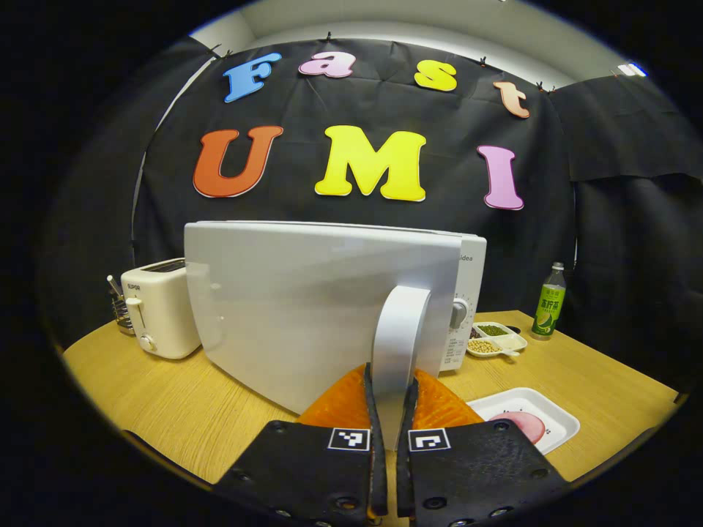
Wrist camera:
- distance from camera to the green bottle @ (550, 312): 0.375 metres.
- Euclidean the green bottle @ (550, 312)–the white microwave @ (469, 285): 0.302 metres.
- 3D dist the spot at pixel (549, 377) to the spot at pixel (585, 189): 0.913 metres.
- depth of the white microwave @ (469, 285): 0.295 metres.
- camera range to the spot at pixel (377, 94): 0.659 metres.
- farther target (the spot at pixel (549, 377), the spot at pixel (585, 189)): The spot at pixel (585, 189).
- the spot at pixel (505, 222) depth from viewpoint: 0.703 metres.
